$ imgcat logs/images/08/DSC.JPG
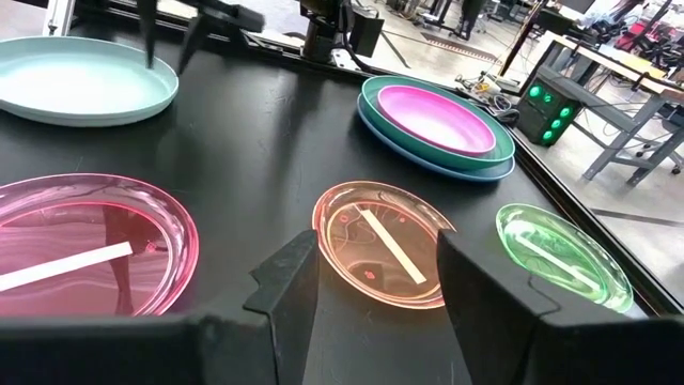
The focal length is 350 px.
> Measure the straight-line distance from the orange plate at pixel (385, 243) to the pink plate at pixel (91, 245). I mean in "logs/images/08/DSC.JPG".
23.8 centimetres.
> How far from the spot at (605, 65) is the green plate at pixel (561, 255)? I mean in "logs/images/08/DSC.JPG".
321.5 centimetres.
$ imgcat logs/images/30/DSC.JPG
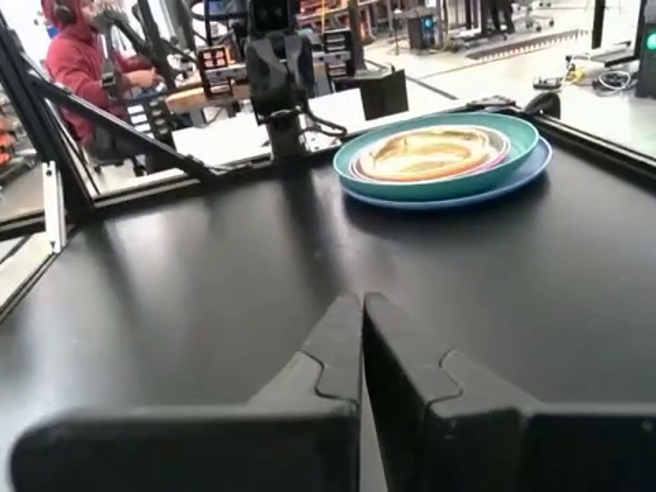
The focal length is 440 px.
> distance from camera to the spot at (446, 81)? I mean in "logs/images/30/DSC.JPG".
430.1 centimetres.
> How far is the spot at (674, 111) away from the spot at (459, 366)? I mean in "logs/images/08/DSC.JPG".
375.0 centimetres.
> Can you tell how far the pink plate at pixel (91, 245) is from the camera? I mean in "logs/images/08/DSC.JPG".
24.4 centimetres.
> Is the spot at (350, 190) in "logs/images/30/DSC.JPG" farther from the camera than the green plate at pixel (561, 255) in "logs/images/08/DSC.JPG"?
Yes.
